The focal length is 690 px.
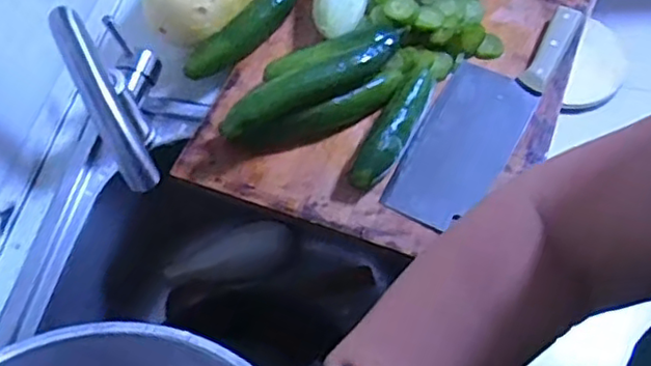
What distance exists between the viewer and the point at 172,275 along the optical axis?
81.0cm

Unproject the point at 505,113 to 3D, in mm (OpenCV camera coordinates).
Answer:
(171, -66, 646)

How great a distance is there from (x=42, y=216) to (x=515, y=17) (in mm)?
519

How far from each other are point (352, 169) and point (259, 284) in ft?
0.87

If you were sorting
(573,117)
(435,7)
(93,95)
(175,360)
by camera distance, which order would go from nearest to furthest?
(93,95)
(175,360)
(435,7)
(573,117)

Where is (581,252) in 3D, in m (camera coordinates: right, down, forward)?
(0.128, 0.035, 0.338)

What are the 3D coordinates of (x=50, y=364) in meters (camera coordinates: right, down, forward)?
(-0.208, 0.138, 0.539)

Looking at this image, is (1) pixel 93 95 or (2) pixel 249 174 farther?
(2) pixel 249 174

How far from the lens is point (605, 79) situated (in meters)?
1.68

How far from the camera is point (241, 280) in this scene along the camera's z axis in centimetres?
81.4

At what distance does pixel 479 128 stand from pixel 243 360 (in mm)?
296

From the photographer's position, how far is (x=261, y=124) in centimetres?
62.9

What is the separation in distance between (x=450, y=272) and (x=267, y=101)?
30.3cm

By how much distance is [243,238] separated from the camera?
812 millimetres

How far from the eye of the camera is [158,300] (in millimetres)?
822

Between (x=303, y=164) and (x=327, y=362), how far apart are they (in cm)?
29.5

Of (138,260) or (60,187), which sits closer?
(60,187)

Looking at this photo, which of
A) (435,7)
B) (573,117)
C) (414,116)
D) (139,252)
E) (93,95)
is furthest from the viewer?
(573,117)

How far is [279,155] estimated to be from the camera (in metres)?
0.65

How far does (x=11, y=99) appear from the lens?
632mm

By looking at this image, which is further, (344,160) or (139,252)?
(139,252)

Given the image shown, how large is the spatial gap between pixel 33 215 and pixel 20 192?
2.5 centimetres

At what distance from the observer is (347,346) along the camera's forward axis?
1.205ft
